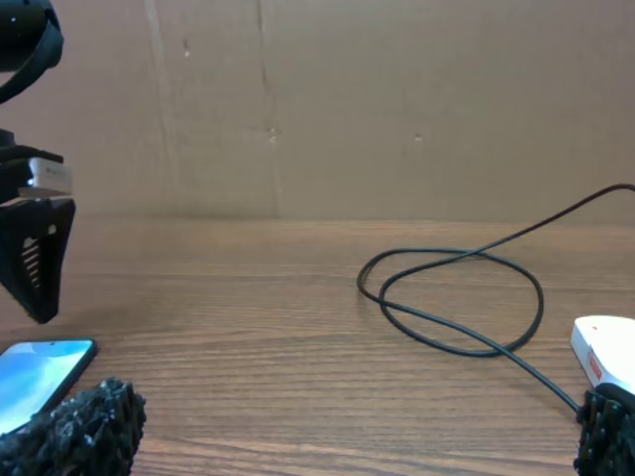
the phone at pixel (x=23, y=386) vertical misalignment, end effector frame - 0.174 m down
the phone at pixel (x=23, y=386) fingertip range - 0.369 m
